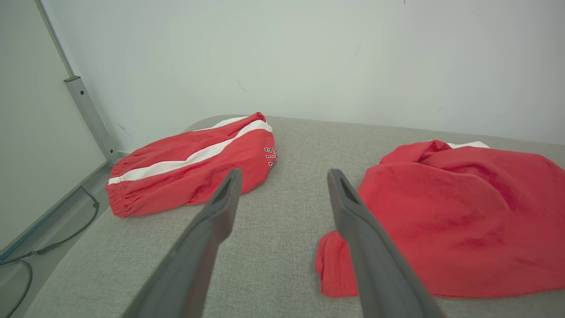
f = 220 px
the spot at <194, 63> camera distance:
584 millimetres
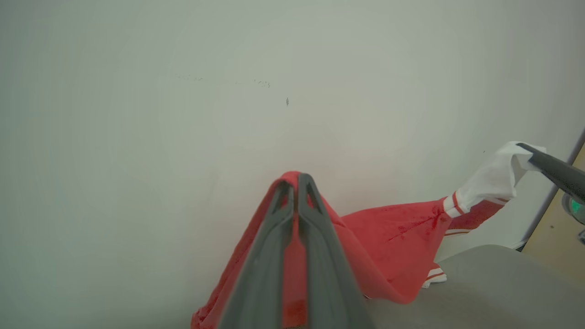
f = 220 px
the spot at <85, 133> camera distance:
180 millimetres
